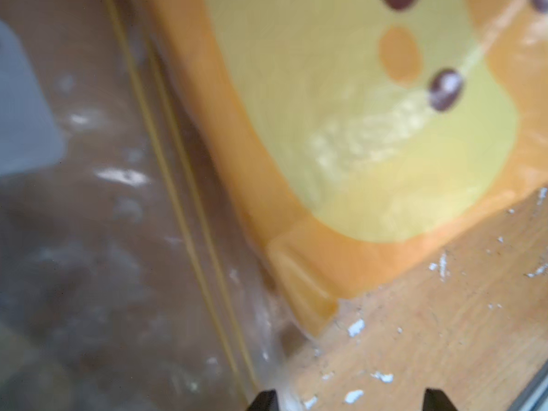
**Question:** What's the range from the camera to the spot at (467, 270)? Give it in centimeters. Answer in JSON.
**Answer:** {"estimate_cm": 15.1}

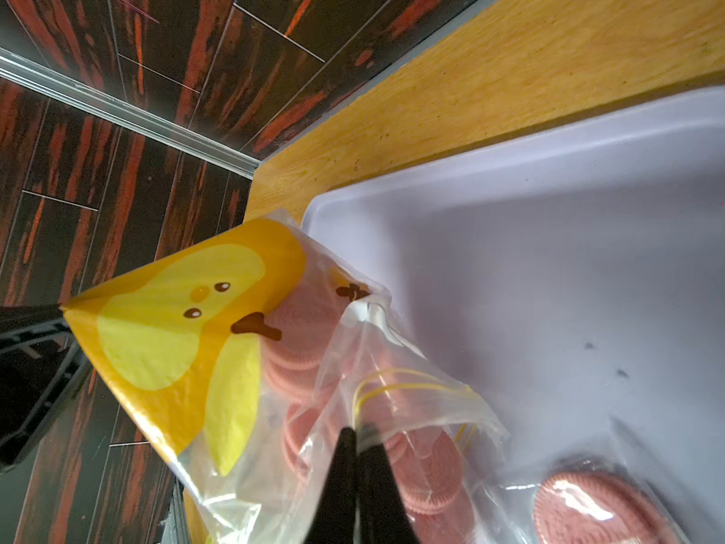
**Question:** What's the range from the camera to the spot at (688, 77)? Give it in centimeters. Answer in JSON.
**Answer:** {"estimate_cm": 13.7}

